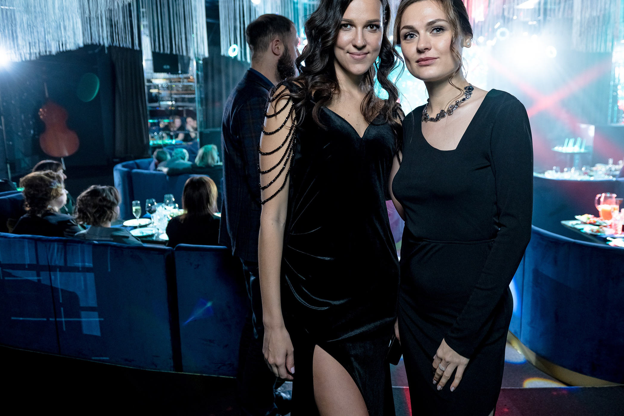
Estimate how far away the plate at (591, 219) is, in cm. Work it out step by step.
Edges: (575, 216), (607, 222)
Actual span ≈ 25.2 cm
Span in the image = sqrt((607 - 575)^2 + (222 - 216)^2) = 33 px
Focal length ≈ 510 px
Distance = focal length * actual span / span in the image = 510 * 25.2 / 33 = 389.5 cm
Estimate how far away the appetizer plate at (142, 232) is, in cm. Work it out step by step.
Edges: (130, 233), (157, 230)
Actual span ≈ 19.4 cm
Span in the image = sqrt((157 - 130)^2 + (233 - 230)^2) = 27 px
Distance = focal length * actual span / span in the image = 510 * 19.4 / 27 = 366.4 cm
